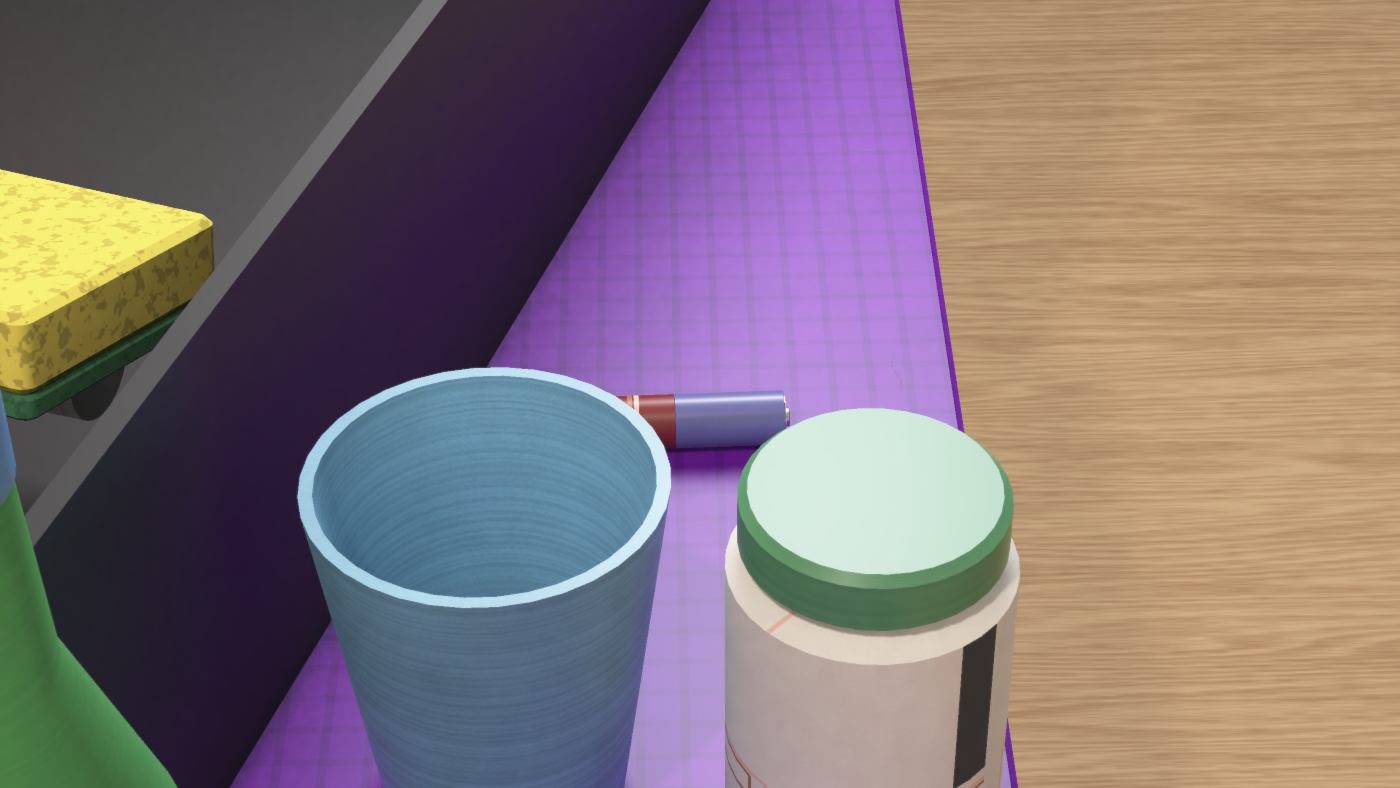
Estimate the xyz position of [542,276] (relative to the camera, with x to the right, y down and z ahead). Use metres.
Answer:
(-0.045, -0.034, 0.790)

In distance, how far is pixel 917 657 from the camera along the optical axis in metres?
0.545

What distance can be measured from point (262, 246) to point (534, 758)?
12.4cm

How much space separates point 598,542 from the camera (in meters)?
0.618

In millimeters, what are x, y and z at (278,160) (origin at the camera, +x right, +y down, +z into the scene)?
(-127, -70, 832)

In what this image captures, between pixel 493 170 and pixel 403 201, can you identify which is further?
pixel 493 170

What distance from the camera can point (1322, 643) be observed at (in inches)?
74.44

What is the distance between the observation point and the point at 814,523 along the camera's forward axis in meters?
0.547

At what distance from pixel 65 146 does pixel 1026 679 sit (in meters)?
1.138

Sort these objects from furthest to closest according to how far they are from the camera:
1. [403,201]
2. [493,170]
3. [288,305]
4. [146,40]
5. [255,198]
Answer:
[146,40] > [255,198] > [493,170] > [403,201] > [288,305]

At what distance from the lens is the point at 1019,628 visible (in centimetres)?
190.4

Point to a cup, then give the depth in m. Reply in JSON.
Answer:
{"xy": [491, 527], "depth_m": 0.627}

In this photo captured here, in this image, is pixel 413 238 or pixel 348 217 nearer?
pixel 348 217

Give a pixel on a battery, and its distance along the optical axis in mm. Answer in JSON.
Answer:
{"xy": [713, 417], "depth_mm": 719}

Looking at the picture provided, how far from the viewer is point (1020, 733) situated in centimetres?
182.5

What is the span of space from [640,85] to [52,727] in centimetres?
47.4

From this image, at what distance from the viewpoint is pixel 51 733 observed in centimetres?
40.5

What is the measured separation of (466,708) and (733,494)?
6.23 inches

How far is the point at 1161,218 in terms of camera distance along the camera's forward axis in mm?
2293
